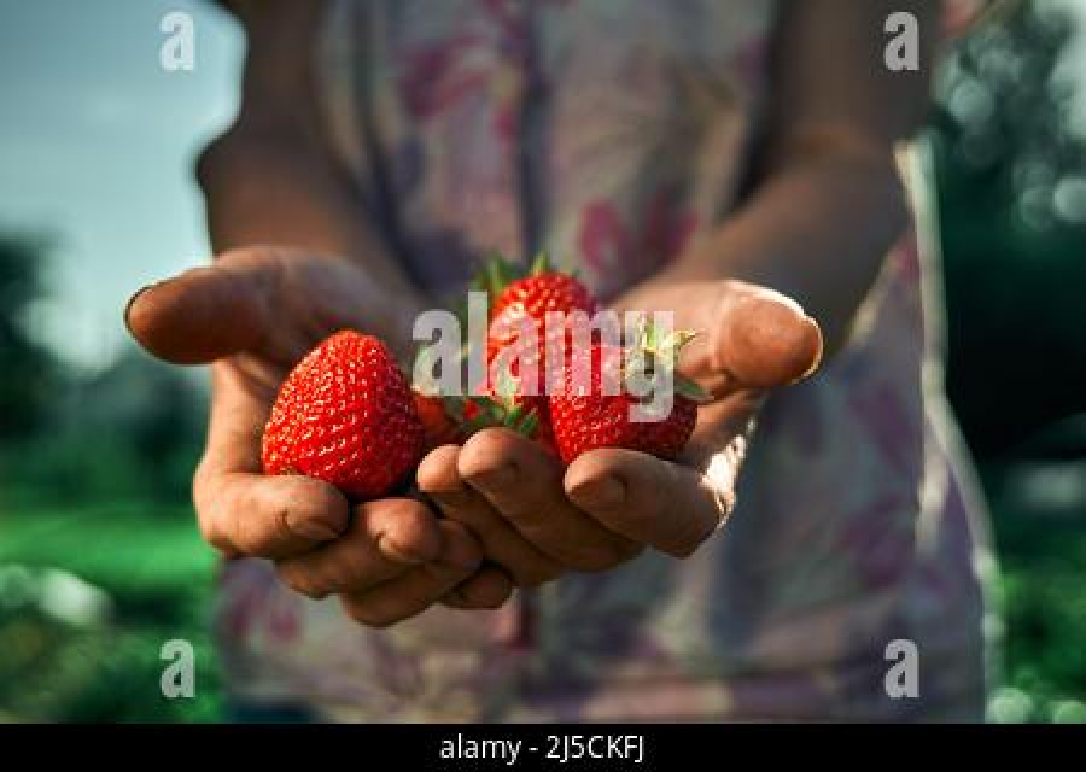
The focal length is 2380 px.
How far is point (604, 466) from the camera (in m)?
0.49
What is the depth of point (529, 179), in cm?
67.0
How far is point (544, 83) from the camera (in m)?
0.67
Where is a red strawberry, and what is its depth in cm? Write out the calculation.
Location: (505, 336)
Endpoints: (505, 425), (541, 254)
Size in pixels = √((541 − 505)² + (425 − 254)²) = 175 px
True size ≈ 4.2 cm
Depth = focal length × true size ÷ size in pixels = 2380 × 4.2 ÷ 175 = 57.1 cm
